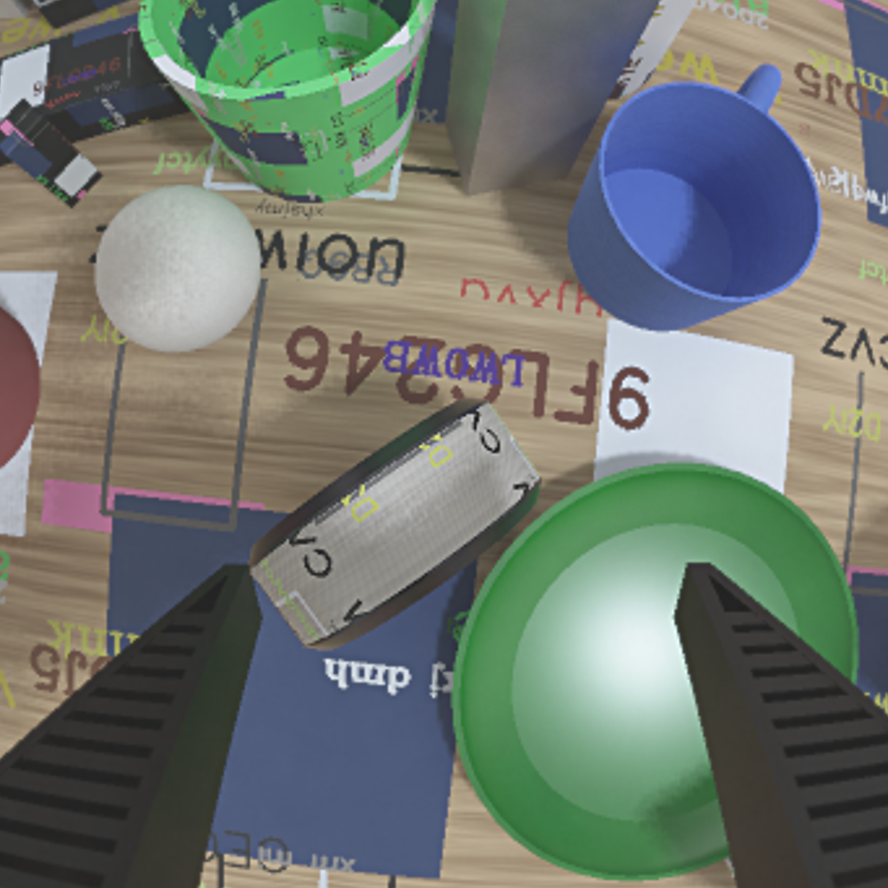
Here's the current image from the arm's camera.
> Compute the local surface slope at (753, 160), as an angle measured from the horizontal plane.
87°
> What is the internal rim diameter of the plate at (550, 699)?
15.9 centimetres
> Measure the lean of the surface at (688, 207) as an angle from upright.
89°
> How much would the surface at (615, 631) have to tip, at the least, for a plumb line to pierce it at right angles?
0°
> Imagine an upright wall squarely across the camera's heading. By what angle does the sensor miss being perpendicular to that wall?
4°
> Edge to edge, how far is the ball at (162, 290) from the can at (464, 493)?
6.5 centimetres
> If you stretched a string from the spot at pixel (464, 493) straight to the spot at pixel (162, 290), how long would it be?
10.9 centimetres
